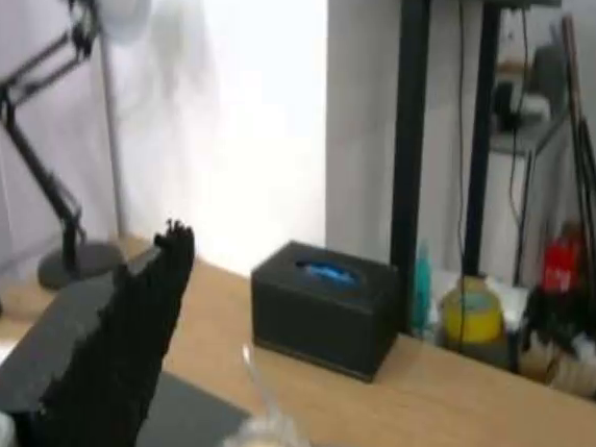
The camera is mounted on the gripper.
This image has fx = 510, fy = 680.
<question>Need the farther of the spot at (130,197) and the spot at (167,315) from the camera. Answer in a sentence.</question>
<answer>Comparing the spot at (130,197) with the spot at (167,315), the object at greater depth is the spot at (130,197).</answer>
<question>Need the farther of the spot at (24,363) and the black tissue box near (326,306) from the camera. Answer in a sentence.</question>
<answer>Comparing the spot at (24,363) with the black tissue box near (326,306), the object at greater depth is the black tissue box near (326,306).</answer>
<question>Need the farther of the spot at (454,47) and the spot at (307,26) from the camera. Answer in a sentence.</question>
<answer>Comparing the spot at (454,47) with the spot at (307,26), the object at greater depth is the spot at (454,47).</answer>
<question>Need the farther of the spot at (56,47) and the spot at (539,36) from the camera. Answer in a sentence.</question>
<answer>Comparing the spot at (56,47) with the spot at (539,36), the object at greater depth is the spot at (539,36).</answer>
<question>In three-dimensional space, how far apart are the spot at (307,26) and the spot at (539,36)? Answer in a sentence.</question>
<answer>Measured point to point, the spot at (307,26) and the spot at (539,36) are 209.1 cm apart.</answer>
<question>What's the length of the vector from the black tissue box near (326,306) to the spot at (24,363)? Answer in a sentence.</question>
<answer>The real-world distance between the black tissue box near (326,306) and the spot at (24,363) is approximately 64.9 cm.</answer>
